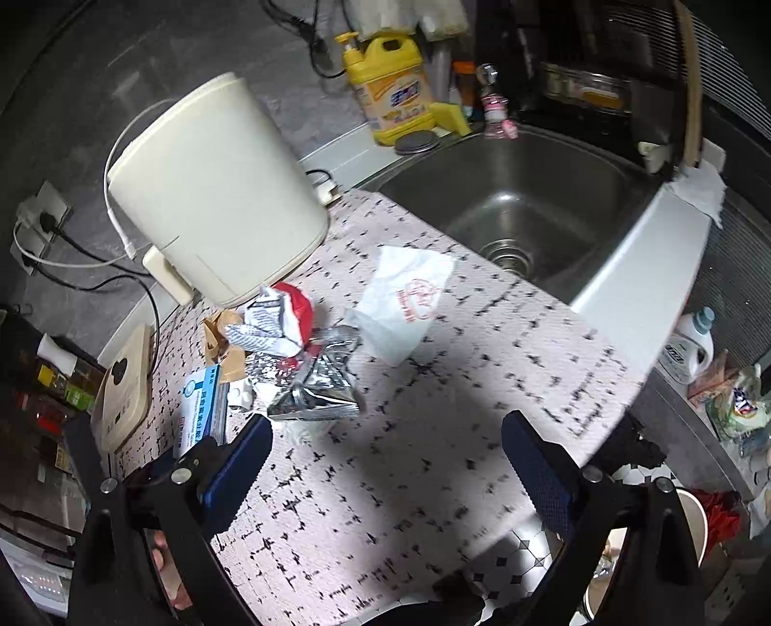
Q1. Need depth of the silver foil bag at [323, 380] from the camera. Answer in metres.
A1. The silver foil bag at [323, 380] sits about 0.221 m away.

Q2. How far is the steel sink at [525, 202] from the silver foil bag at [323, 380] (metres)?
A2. About 0.495 m apart.

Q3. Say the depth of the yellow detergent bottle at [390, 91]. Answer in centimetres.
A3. That's 38.8 cm.

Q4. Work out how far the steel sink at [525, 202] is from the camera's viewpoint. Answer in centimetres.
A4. Roughly 48.2 cm.

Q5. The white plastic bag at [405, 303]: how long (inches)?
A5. I'd put the white plastic bag at [405, 303] at 4.3 in.

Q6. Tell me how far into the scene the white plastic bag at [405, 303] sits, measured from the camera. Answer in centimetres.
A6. Roughly 26.4 cm from the viewpoint.

